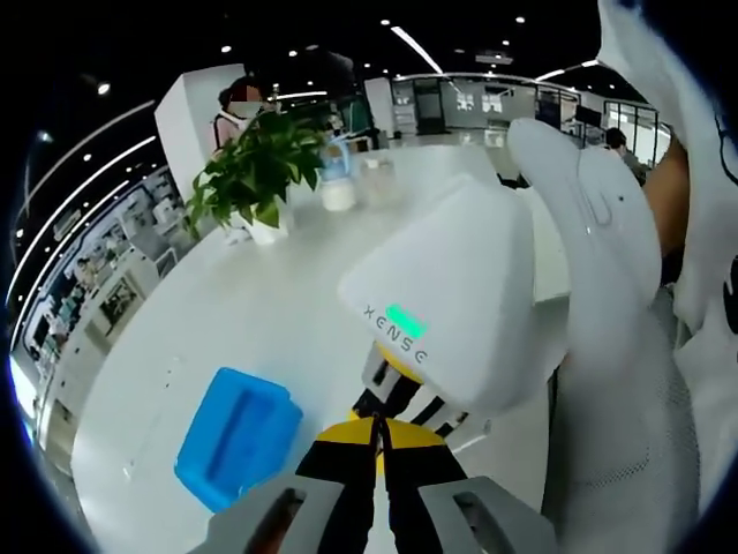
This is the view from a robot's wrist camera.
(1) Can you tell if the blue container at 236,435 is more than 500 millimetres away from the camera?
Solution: No
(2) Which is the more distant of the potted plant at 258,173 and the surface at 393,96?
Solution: The surface at 393,96
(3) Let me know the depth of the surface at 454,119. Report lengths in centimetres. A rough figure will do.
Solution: 389 centimetres
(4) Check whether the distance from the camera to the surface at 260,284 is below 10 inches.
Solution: No
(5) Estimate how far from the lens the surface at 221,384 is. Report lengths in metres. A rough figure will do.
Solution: 0.25 metres
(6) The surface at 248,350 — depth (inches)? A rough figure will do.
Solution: 14 inches
